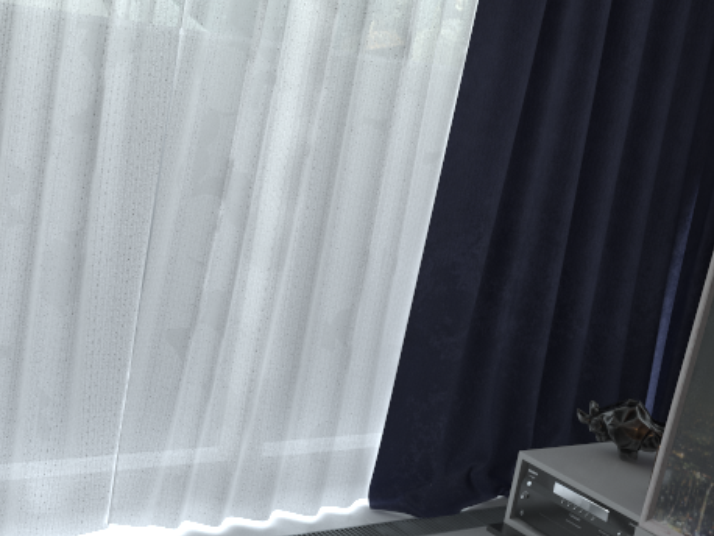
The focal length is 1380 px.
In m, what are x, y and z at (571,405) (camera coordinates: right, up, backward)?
(0.70, -0.45, -4.48)

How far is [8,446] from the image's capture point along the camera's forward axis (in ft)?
10.9

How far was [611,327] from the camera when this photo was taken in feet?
14.9

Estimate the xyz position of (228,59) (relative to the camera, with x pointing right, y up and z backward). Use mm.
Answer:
(-317, 515, -3422)

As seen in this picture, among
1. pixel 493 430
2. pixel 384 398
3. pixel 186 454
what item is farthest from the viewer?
pixel 493 430

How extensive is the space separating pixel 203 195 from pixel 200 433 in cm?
65

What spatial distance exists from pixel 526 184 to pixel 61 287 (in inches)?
58.8

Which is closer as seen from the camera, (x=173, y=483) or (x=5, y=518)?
(x=5, y=518)

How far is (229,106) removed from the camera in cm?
343

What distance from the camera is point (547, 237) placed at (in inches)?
167

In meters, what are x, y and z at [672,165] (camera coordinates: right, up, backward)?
(1.05, 0.34, -4.53)

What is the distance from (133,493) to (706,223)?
2.14m

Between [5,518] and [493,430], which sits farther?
[493,430]

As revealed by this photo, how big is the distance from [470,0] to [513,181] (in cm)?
60

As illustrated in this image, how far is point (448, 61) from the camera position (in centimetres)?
387

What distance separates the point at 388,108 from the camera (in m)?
3.72

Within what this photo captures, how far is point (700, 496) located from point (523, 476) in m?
0.58

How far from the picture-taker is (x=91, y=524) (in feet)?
11.7

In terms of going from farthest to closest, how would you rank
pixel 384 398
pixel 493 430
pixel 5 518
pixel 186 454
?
1. pixel 493 430
2. pixel 384 398
3. pixel 186 454
4. pixel 5 518

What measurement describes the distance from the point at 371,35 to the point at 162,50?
655 millimetres

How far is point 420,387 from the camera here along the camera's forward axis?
13.5ft

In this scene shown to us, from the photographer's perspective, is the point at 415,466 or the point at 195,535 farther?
the point at 415,466

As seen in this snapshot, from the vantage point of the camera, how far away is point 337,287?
3.85 meters
